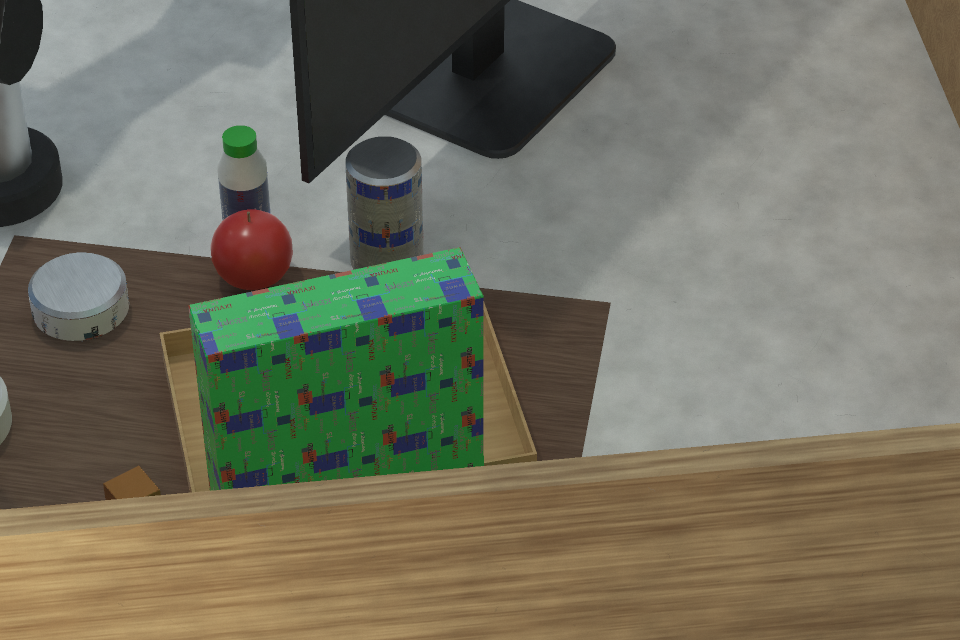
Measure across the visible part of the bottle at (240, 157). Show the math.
Actual size: about 7.6 cm
Opposite edges: (238, 125), (245, 209)
Apparent size = sqrt((245 - 238)^2 + (209 - 125)^2) = 84 px
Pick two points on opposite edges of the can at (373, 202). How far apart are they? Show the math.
Actual size: about 6.5 cm
Opposite edges: (347, 204), (422, 200)
Apparent size = sqrt((422 - 347)^2 + (204 - 200)^2) = 75 px
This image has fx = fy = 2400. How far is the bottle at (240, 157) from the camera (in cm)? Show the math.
Depth = focal length * actual size / apparent size = 2400 * 7.6 / 84 = 217.1 cm
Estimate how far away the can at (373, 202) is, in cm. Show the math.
Depth = focal length * actual size / apparent size = 2400 * 6.5 / 75 = 208.0 cm
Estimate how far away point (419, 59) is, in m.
2.202
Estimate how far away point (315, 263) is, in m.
2.158
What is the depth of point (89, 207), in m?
2.214
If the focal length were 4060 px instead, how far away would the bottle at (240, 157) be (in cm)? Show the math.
Depth = focal length * actual size / apparent size = 4060 * 7.6 / 84 = 367.3 cm
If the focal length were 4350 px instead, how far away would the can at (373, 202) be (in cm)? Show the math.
Depth = focal length * actual size / apparent size = 4350 * 6.5 / 75 = 377.0 cm
